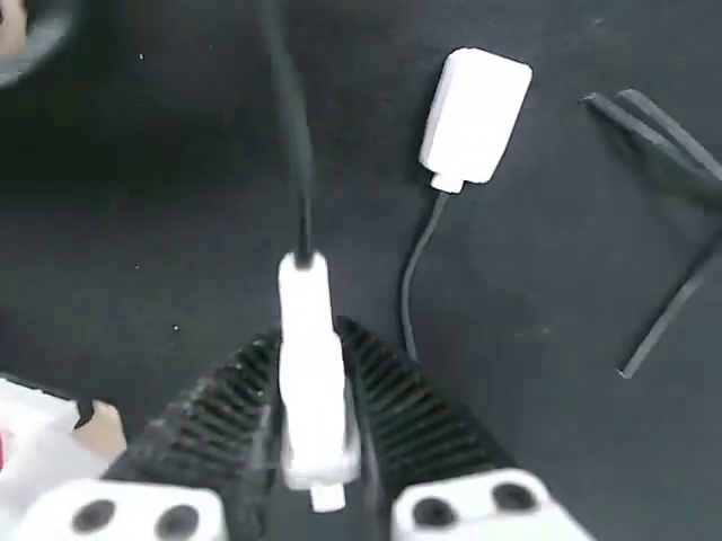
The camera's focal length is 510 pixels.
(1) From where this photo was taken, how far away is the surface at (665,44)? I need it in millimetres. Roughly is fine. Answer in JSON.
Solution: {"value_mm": 238}
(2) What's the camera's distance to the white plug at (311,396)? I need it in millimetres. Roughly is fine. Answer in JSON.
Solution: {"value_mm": 112}
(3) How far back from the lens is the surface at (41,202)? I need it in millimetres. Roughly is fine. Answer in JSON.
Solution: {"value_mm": 212}
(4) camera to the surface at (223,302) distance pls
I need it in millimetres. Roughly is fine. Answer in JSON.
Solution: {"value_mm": 238}
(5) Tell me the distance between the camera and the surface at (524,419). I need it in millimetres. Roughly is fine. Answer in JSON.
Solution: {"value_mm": 286}
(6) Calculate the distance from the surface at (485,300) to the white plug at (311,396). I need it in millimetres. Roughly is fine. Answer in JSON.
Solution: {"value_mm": 167}
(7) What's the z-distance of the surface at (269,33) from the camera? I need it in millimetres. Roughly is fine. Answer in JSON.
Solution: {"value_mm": 207}
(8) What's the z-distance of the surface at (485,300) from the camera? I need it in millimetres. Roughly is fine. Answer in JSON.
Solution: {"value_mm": 260}
